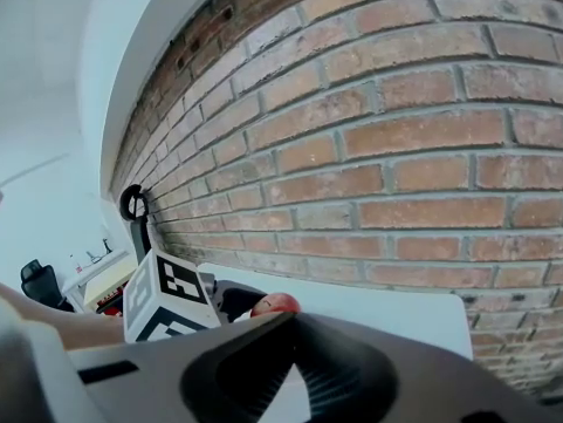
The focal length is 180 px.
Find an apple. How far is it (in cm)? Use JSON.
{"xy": [276, 304], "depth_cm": 23.2}
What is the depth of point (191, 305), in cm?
13.0
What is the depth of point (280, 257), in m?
0.42
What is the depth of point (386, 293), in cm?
30.7
